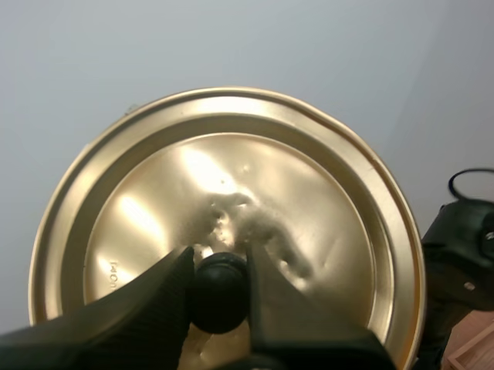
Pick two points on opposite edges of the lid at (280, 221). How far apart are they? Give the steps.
True size: about 16.1 cm
Edge pixels: (54, 194), (419, 239)
Size in the image = sqrt((419 - 54)^2 + (239 - 194)^2) = 368 px
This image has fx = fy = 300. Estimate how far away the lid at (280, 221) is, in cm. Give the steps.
Distance from the camera = focal length * true size / size in the image = 300 * 16.1 / 368 = 13.1 cm
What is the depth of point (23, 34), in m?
0.313
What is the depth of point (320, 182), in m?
0.141
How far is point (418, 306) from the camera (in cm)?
12.6
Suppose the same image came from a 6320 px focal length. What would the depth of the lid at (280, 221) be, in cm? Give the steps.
Distance from the camera = focal length * true size / size in the image = 6320 * 16.1 / 368 = 276.5 cm
